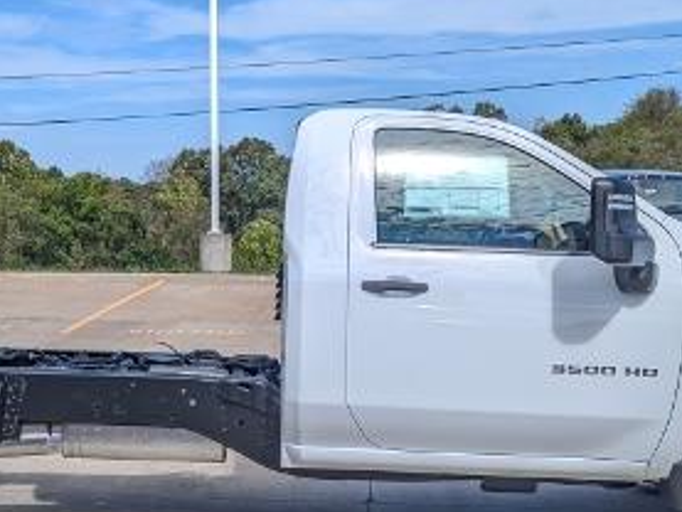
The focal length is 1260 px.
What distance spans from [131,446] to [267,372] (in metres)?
0.71

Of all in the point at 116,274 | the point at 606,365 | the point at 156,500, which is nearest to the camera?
the point at 606,365

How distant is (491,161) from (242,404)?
1.49 metres

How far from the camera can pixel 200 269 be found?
26575 mm

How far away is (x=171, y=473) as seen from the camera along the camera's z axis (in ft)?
24.6

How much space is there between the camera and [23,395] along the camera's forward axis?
220 inches

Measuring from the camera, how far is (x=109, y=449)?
567 cm

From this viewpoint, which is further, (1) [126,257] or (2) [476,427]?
(1) [126,257]

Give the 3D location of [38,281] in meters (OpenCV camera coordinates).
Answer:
(-5.23, 0.45, 21.55)

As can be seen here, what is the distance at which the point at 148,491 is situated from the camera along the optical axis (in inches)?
279

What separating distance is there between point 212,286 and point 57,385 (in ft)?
51.9

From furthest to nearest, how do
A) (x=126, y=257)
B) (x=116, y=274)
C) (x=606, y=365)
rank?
(x=126, y=257) > (x=116, y=274) > (x=606, y=365)

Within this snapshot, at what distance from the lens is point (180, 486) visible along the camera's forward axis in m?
7.21

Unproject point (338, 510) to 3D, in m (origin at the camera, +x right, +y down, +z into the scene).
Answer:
(-0.02, 1.36, 6.73)

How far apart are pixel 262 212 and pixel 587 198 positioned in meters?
40.5

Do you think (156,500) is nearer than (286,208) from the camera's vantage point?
No

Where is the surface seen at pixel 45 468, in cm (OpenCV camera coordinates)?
(-180, 130, 760)

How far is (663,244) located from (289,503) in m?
2.64

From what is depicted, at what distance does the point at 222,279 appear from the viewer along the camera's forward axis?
23.2 meters

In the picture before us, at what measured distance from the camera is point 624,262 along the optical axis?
16.5ft

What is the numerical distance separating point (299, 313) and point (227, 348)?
821cm

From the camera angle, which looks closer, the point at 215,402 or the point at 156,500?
the point at 215,402

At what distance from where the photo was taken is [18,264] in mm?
28122
